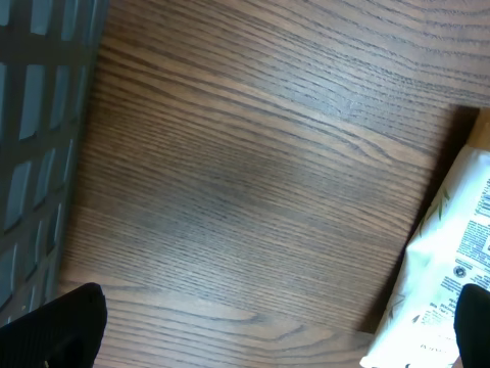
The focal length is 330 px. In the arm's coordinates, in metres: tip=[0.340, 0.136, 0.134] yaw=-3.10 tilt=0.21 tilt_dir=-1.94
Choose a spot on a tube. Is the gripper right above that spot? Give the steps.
Tube: pixel (464, 246)
Spot straight below the gripper: (256, 179)
Gap right in the image ≈ 0.148 m
Gap up in the image ≈ -0.046 m
Image right, in the arm's axes = (cos(yaw), sin(yaw)) = (cos(-3.10), sin(-3.10)) = (-0.999, -0.042)
Image up, in the arm's axes = (-sin(yaw), cos(yaw)) = (0.042, -0.999)
Move = gap right · image right + gap up · image up = 0.148 · (-0.999, -0.042) + (-0.046) · (0.042, -0.999) = (-0.150, 0.040) m
New position = tip + move = (0.340, 0.136) + (-0.150, 0.040) = (0.190, 0.176) m
Length of the move = √((-0.150)² + 0.040²) = 0.155 m
Lined up (within 0.02 m)? 0.155 ≥ 0.02, so no
